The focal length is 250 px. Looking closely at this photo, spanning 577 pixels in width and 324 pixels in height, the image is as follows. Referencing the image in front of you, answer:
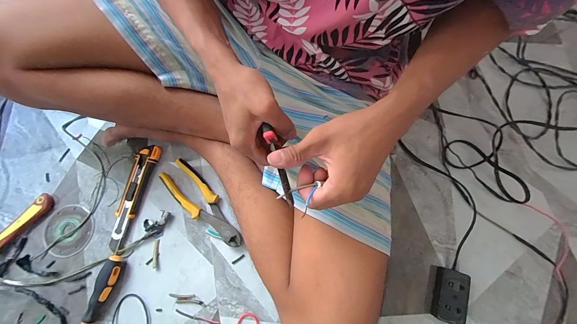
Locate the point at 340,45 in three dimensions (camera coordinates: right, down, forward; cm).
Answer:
(6.4, -14.5, 31.1)

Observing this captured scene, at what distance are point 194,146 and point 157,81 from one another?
0.401 feet

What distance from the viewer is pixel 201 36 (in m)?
0.270

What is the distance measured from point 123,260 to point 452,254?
1.874 feet

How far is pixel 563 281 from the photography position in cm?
41.1

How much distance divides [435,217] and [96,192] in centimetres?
63.4

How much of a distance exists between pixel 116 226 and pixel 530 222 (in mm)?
737

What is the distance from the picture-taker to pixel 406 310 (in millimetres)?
407

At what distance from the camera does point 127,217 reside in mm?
452

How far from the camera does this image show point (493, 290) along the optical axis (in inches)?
16.23

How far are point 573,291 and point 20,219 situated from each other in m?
0.955

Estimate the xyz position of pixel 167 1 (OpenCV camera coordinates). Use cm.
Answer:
(-14.1, -18.6, 28.9)

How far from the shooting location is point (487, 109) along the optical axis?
0.497 meters

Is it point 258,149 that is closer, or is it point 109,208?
point 258,149

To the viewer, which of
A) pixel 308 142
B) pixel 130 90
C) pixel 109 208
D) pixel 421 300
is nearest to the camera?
pixel 308 142

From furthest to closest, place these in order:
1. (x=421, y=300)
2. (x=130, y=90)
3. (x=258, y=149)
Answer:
(x=421, y=300) > (x=130, y=90) > (x=258, y=149)

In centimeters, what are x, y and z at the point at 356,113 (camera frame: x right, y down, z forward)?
(6.6, -4.7, 24.2)

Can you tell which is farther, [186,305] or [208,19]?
[186,305]

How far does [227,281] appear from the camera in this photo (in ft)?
1.411

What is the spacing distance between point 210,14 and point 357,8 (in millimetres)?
169

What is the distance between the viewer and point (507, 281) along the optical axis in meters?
0.414

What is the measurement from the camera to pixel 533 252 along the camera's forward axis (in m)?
0.426

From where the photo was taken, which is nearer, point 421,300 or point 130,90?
point 130,90
